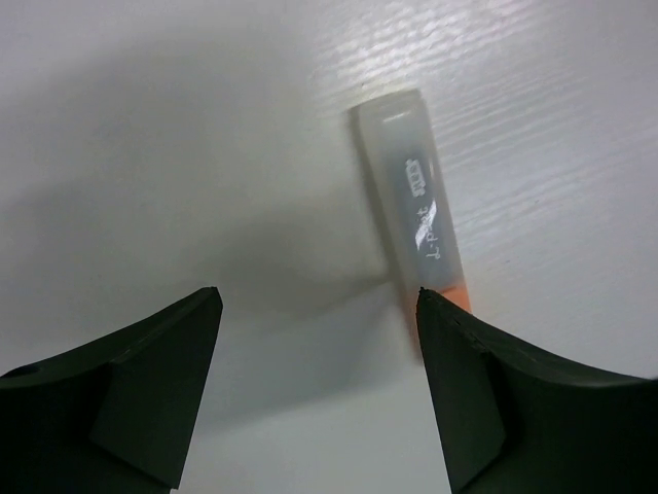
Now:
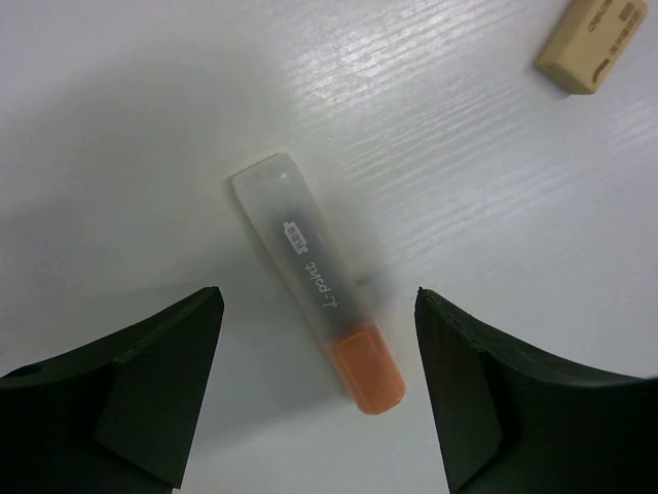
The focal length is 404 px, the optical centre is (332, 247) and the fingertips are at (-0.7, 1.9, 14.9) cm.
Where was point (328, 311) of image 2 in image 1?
[430, 261]
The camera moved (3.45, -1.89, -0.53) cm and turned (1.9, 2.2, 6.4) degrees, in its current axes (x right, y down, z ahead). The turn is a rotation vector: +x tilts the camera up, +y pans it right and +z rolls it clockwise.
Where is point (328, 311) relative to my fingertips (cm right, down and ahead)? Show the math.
In image 1: (430, 261)
Lens distortion: small
Corrected for the turn = (430, 261) rotated by (-1.9, -2.2, -6.4) degrees = (416, 264)
Disparity in x = 416 - 328 = 88 px
Pixels from centre = 416 - 332 = 84 px
Depth = (focal length * move right - pixels from centre * move ahead) / disparity = (404 * 3.45 - 84 * (-0.53)) / 88 = (1393.8 - (-44.52)) / 88 = 1438.32 / 88 = 16.3 cm
Right of the camera = (x - centre x) * depth / focal length = (328 - 332) * 16.3 / 404 = -0.2 cm
Down from the camera = (y - centre y) * depth / focal length = (311 - 247) * 16.3 / 404 = 2.6 cm
Offset = (right, down, depth) - fingertips = (-0.2, 2.6, 16.3) - (-0.7, 1.9, 14.9) = (0.5, 0.7, 1.4) cm
Between the fingers? maybe
